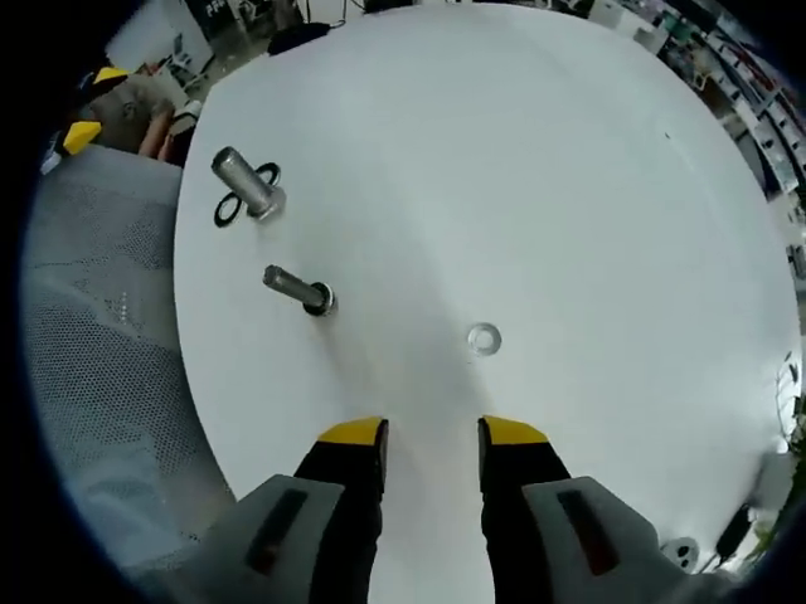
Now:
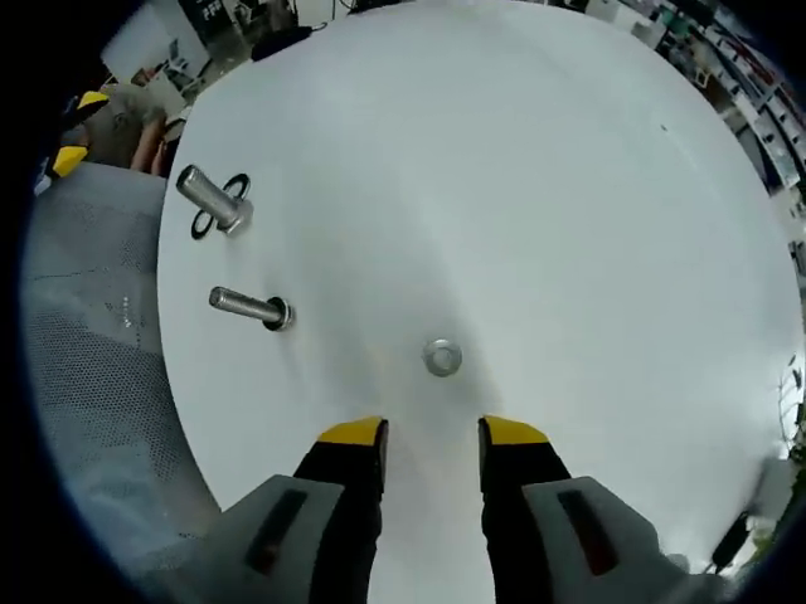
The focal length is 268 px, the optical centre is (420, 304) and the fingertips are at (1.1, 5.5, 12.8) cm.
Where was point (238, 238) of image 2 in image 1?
[270, 225]
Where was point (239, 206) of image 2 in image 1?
[273, 193]
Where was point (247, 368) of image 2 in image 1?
[281, 356]
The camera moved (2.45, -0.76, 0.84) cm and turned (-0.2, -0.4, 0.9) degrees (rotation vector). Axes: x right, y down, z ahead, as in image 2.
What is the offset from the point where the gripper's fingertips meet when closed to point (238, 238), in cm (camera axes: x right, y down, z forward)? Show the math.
In image 1: (270, 225)
Lens distortion: too large to triangulate
Estimated depth ≈ 16.1 cm
Right of the camera ≈ -13.5 cm
Down from the camera ≈ -4.9 cm
From the fingertips = (right, down, depth) − fingertips = (-13.5, -4.9, 16.1) − (1.1, 5.5, 12.8) = (-14.6, -10.4, 3.3) cm
Would the fingertips close on that exact spot? no
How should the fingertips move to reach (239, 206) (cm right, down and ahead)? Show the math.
In image 1: (273, 193)
Lens distortion: too large to triangulate
Estimated depth ≈ 15.2 cm
Right of the camera ≈ -13.1 cm
Down from the camera ≈ -7.0 cm
From the fingertips = (right, down, depth) − fingertips = (-13.1, -7.0, 15.2) − (1.1, 5.5, 12.8) = (-14.2, -12.5, 2.4) cm
Would the fingertips close on that exact spot? no
